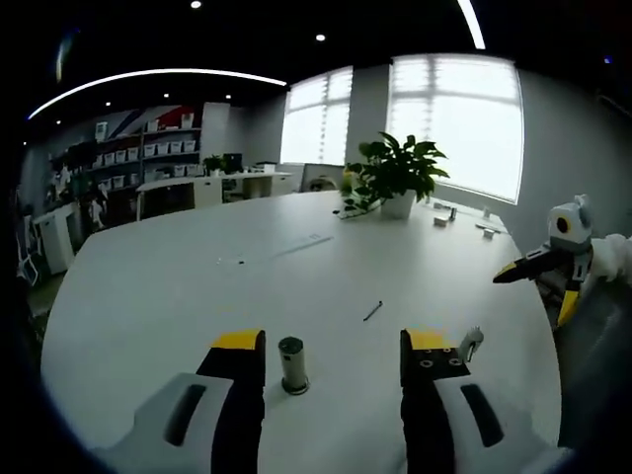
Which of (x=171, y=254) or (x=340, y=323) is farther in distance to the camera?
(x=171, y=254)

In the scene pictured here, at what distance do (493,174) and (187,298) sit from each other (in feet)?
8.61

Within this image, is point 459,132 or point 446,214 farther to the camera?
point 459,132

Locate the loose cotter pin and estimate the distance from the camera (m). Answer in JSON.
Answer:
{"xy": [373, 311], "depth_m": 0.280}

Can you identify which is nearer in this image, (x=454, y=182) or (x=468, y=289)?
(x=468, y=289)

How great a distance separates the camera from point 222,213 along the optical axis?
2.313 ft

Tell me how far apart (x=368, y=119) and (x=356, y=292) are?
2928mm

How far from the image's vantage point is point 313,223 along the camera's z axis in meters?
0.66

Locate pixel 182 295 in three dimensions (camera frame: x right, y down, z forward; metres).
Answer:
(-0.229, 0.084, 0.258)

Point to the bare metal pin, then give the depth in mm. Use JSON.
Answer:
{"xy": [291, 364], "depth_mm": 138}

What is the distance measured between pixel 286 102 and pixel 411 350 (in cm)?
489.5

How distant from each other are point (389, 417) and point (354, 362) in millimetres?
75

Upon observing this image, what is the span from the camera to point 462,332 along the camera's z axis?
23.3 centimetres

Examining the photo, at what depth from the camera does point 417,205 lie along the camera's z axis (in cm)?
122.6

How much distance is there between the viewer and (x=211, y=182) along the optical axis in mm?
2393

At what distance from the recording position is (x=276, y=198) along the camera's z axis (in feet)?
3.35

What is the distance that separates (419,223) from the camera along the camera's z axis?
2.592 ft

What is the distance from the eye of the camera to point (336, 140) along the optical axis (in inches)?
124.46

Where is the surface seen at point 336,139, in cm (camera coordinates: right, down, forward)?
(10.7, -167.4, 315.8)
